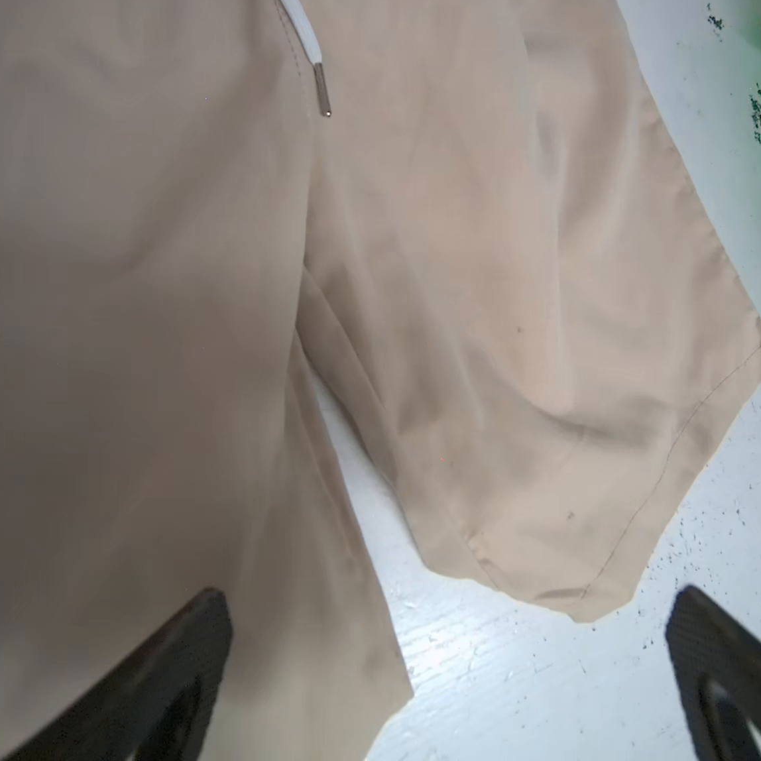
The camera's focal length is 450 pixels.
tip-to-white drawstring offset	4.9 cm left, then 10.5 cm up, then 14.2 cm forward
